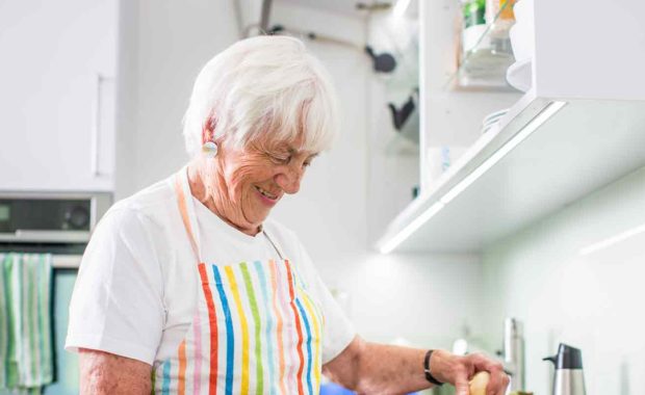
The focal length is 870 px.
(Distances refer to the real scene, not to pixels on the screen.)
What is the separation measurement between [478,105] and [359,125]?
3.39 feet

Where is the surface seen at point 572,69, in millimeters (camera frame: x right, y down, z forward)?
(344, -177, 1196)

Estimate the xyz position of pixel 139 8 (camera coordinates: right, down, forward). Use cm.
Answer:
(-68, -70, 324)

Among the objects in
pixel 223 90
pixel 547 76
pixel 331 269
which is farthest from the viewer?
pixel 331 269

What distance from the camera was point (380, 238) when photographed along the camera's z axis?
2.96 m

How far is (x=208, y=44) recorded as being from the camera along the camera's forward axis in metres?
3.26

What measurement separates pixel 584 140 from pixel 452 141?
0.80 m

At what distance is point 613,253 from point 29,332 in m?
1.63

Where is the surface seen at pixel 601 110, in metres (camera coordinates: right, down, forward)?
(0.41, -0.13, 1.26)

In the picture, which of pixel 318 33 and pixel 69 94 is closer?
pixel 69 94

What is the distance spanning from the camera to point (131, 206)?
1.43 m

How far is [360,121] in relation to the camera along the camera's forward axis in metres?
3.23

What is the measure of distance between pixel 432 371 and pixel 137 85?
6.26ft

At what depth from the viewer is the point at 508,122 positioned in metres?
1.33

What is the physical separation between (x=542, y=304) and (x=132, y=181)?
1.47 meters

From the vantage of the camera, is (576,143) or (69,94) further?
(69,94)

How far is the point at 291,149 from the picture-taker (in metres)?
1.48

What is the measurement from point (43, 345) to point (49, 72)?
2.70 feet

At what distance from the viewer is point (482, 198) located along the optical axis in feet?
6.55

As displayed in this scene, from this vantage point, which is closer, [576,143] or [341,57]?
[576,143]

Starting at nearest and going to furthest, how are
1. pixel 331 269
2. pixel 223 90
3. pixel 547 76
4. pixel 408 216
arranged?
1. pixel 547 76
2. pixel 223 90
3. pixel 408 216
4. pixel 331 269

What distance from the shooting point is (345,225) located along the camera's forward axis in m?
3.17

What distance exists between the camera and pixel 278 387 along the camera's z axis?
4.86 ft
